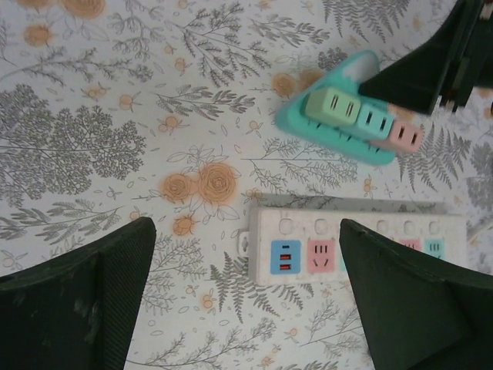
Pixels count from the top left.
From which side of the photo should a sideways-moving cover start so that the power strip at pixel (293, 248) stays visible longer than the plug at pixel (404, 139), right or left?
right
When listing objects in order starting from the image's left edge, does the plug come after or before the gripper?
after
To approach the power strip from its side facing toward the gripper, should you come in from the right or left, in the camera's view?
left
